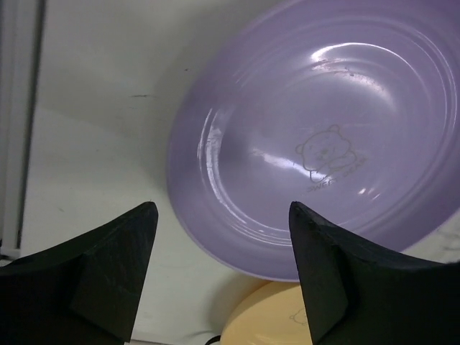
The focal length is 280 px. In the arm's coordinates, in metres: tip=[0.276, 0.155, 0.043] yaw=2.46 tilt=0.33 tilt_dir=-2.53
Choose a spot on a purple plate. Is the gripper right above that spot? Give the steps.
Purple plate: pixel (323, 136)
Where the gripper would land: (216, 162)
Offset right in the image ≈ 0.070 m
Offset up in the image ≈ 0.017 m
Image right, in the arm's axes = (cos(yaw), sin(yaw)) = (cos(2.46), sin(2.46)) = (-0.777, 0.630)
Image up, in the arm's axes = (-sin(yaw), cos(yaw)) = (-0.630, -0.777)
Move = offset right × image right + offset up × image up = 0.070 × (-0.777, 0.630) + 0.017 × (-0.630, -0.777) = (-0.065, 0.031) m
Goal = tip + move = (0.276, 0.155) + (-0.065, 0.031) = (0.211, 0.186) m
Distance to move = √((-0.065)² + 0.031²) = 0.072 m
Lined up (within 0.02 m)? 0.072 ≥ 0.02, so no
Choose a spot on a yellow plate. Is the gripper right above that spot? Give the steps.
Yellow plate: pixel (276, 320)
Where the gripper would land: (216, 162)
Offset right in the image ≈ 0.057 m
Offset up in the image ≈ -0.197 m
Image right, in the arm's axes = (cos(yaw), sin(yaw)) = (cos(2.46), sin(2.46)) = (-0.777, 0.630)
Image up, in the arm's axes = (-sin(yaw), cos(yaw)) = (-0.630, -0.777)
Move = offset right × image right + offset up × image up = 0.057 × (-0.777, 0.630) + (-0.197) × (-0.630, -0.777) = (0.080, 0.189) m
Goal = tip + move = (0.276, 0.155) + (0.080, 0.189) = (0.356, 0.344) m
Distance to move = √(0.080² + 0.189²) = 0.205 m
Lined up (within 0.02 m)? 0.205 ≥ 0.02, so no
